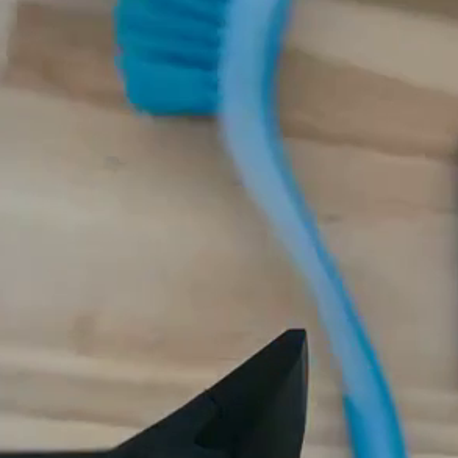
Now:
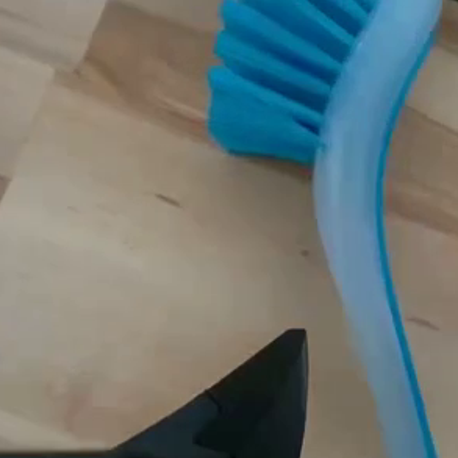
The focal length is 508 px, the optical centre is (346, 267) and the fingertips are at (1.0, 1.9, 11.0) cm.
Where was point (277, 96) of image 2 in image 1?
[177, 63]
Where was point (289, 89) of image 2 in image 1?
[185, 57]
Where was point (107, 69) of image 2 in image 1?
[32, 65]
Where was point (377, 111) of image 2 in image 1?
[256, 61]
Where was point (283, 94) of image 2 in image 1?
[181, 61]
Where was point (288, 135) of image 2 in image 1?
[193, 92]
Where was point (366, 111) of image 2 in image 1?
[248, 62]
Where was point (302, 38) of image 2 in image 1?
[186, 17]
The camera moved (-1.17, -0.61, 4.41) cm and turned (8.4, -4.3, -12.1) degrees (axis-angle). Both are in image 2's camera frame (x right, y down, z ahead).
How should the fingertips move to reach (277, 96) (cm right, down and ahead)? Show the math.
In image 1: (177, 63)
Lens distortion: small
Corrected for the turn = (177, 63) rotated by (-8.4, 4.3, 12.1) degrees = (261, 123)
Parallax in y = 123 - 96 = 27 px
Pixels from centre = 123 - 267 = -144 px
Depth = (focal length * move down - pixels from centre * move ahead) / parallax = (508 * (-0.61) - (-144) * 4.41) / 27 = (-309.88 - (-635.04)) / 27 = 325.16 / 27 = 12.0 cm
Right of the camera = (x - centre x) * depth / focal length = (277 - 346) * 12.0 / 508 = -1.6 cm
Down from the camera = (y - centre y) * depth / focal length = (96 - 267) * 12.0 / 508 = -4.0 cm
From the fingertips = (right, down, depth) - fingertips = (-1.6, -4.0, 12.0) - (1.0, 1.9, 11.0) = (-2.6, -5.9, 1.0) cm
If I closed now, would that point be between the fingertips? no
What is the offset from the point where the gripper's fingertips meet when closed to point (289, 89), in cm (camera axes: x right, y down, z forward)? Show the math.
In image 1: (185, 57)
Lens distortion: small, but the parallax is too slight for a reliable depth
Depth by eye ~ 11.9 cm
Right of the camera = (x - centre x) * depth / focal length = (289 - 346) * 11.9 / 508 = -1.3 cm
Down from the camera = (y - centre y) * depth / focal length = (89 - 267) * 11.9 / 508 = -4.2 cm
From the fingertips = (right, down, depth) - fingertips = (-1.3, -4.2, 11.9) - (1.0, 1.9, 11.0) = (-2.3, -6.1, 0.9) cm
If I closed now, would that point be between the fingertips? no
